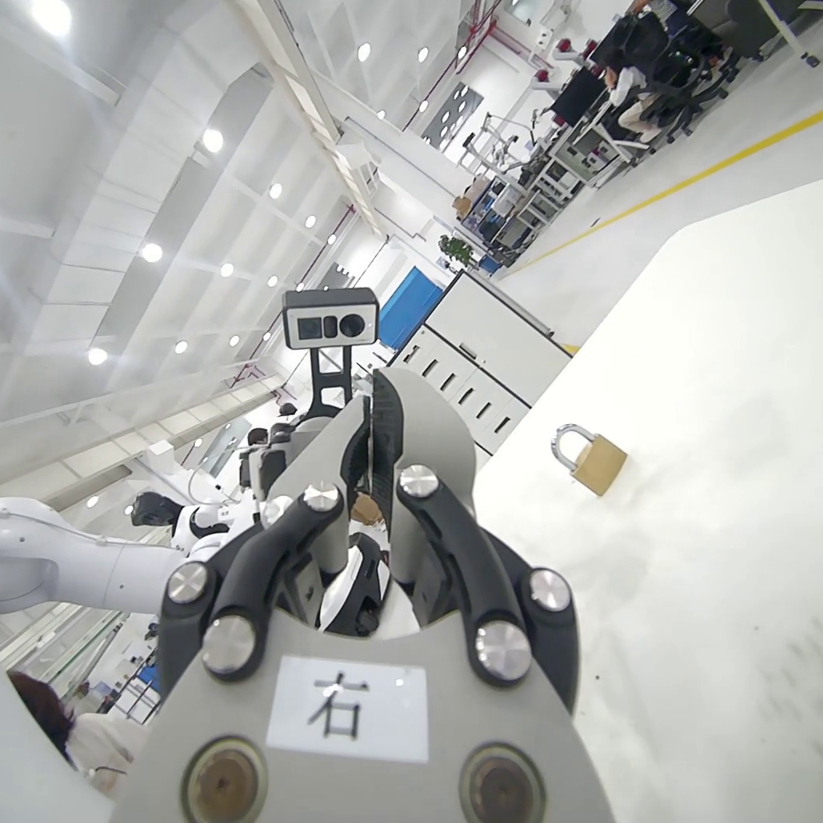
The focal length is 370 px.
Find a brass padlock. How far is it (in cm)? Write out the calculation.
Position in the image: (598, 464)
Edge pixels: (571, 473), (600, 435)
Apparent span = √((600 − 571)² + (473 − 435)²) = 48 px
Real span ≈ 4.1 cm
Distance = focal length × real span ÷ apparent span = 370 × 4.1 ÷ 48 = 31.6 cm
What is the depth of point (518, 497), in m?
0.435
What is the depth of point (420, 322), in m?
2.167
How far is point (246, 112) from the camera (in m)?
3.571
